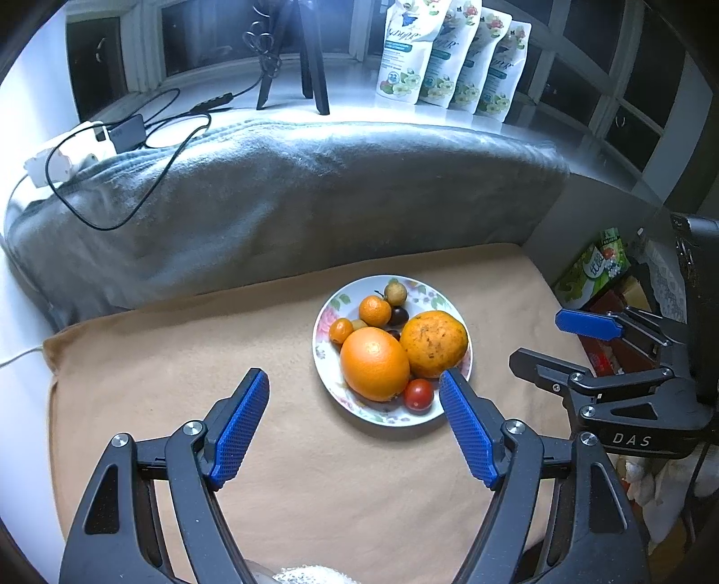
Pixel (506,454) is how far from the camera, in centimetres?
about 6cm
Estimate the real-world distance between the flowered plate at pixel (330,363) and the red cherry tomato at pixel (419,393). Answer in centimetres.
about 9cm
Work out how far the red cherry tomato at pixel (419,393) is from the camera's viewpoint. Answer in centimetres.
about 24cm
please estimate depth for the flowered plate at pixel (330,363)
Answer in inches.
about 11in
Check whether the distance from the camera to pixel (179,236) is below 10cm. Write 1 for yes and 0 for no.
0
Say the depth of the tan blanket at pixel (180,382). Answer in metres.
about 0.26m
